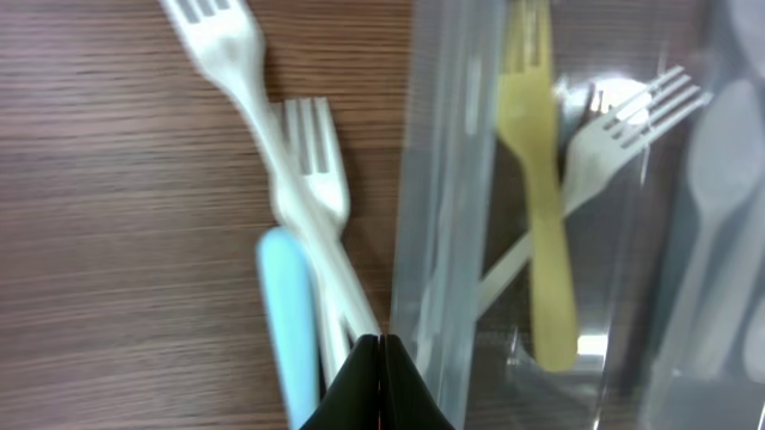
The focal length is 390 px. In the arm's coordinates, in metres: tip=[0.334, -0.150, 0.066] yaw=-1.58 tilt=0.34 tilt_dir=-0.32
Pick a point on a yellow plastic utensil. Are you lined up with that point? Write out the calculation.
Yellow plastic utensil: at (527, 120)
Where the gripper would land: (361, 267)
Gap right in the picture: about 0.072 m
Gap up in the picture: about 0.066 m
Picture right, in the arm's axes = (cos(yaw), sin(yaw)) = (cos(-1.58), sin(-1.58)) = (-0.009, -1.000)
Picture up, in the arm's axes = (-sin(yaw), cos(yaw)) = (1.000, -0.009)
Move = gap right * picture right + gap up * picture up = 0.072 * (-0.009, -1.000) + 0.066 * (1.000, -0.009) = (0.065, -0.073) m
Goal = tip + move = (0.334, -0.150) + (0.065, -0.073) = (0.399, -0.223) m
Length of the move = sqrt(0.065^2 + (-0.073)^2) = 0.098 m
Lined up (within 0.02 m)? 0.098 >= 0.02, so no
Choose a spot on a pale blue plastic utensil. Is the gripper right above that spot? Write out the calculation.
Pale blue plastic utensil: at (282, 264)
Where the gripper would land: (361, 267)
Gap right in the picture: about -0.034 m
Gap up in the picture: about 0.004 m
Picture right, in the arm's axes = (cos(yaw), sin(yaw)) = (cos(-1.58), sin(-1.58)) = (-0.009, -1.000)
Picture up, in the arm's axes = (-sin(yaw), cos(yaw)) = (1.000, -0.009)
Move = gap right * picture right + gap up * picture up = -0.034 * (-0.009, -1.000) + 0.004 * (1.000, -0.009) = (0.004, 0.034) m
Goal = tip + move = (0.334, -0.150) + (0.004, 0.034) = (0.338, -0.116) m
Length of the move = sqrt(0.004^2 + 0.034^2) = 0.034 m
Lined up (within 0.02 m)? 0.034 >= 0.02, so no
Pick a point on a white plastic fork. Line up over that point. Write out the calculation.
White plastic fork: at (612, 139)
Where the gripper would land: (361, 267)
Gap right in the picture: about 0.115 m
Gap up in the picture: about 0.059 m
Picture right, in the arm's axes = (cos(yaw), sin(yaw)) = (cos(-1.58), sin(-1.58)) = (-0.009, -1.000)
Picture up, in the arm's axes = (-sin(yaw), cos(yaw)) = (1.000, -0.009)
Move = gap right * picture right + gap up * picture up = 0.115 * (-0.009, -1.000) + 0.059 * (1.000, -0.009) = (0.058, -0.116) m
Goal = tip + move = (0.334, -0.150) + (0.058, -0.116) = (0.392, -0.266) m
Length of the move = sqrt(0.058^2 + (-0.116)^2) = 0.130 m
Lined up before moving (within 0.02 m)? 0.130 >= 0.02, so no
